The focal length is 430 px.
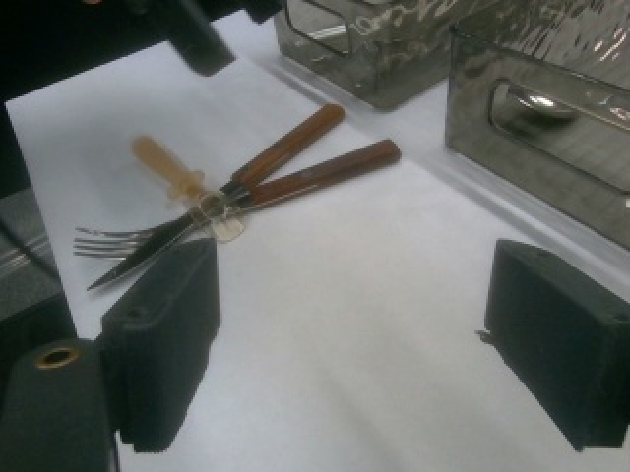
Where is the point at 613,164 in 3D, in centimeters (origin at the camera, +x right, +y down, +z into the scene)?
(17.1, -4.1, 24.4)

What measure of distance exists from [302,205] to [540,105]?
16.3cm

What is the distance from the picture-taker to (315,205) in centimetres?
26.2

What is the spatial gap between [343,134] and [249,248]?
0.114 meters

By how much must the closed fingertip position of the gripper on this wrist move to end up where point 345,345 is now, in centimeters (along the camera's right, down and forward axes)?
(0.6, 4.4, 8.7)

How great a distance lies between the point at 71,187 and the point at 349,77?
0.219m

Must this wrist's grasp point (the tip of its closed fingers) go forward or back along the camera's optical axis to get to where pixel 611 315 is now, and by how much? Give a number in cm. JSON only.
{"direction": "back", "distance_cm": 4.4}

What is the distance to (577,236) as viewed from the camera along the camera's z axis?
21.9 centimetres

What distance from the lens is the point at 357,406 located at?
18.0 centimetres

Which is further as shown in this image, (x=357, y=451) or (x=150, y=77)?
(x=150, y=77)

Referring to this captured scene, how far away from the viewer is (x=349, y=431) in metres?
0.174

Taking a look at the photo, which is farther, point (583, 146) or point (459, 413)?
point (583, 146)

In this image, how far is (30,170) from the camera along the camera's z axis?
0.330 meters

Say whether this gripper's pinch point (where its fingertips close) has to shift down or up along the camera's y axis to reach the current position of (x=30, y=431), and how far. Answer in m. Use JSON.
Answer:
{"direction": "down", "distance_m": 0.017}

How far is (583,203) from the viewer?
0.699 ft

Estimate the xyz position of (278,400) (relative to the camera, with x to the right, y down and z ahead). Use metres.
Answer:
(-0.016, 0.072, 0.187)

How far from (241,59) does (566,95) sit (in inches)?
11.69

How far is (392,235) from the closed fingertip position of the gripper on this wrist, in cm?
13.0

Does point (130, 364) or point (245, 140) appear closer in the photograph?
point (130, 364)

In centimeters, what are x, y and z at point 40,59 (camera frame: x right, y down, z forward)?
(-59.3, -38.1, 91.6)

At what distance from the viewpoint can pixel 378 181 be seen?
0.877 ft

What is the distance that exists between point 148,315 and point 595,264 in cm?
21.4

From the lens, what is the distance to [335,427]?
0.176m

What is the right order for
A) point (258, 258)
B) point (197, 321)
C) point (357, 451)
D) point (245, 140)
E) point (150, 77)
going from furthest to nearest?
point (150, 77) > point (245, 140) > point (258, 258) > point (357, 451) > point (197, 321)

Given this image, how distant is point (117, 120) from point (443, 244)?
28.8cm

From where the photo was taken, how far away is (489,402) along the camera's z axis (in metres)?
0.173

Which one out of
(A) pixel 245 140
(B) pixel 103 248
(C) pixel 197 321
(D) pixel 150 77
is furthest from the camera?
(D) pixel 150 77
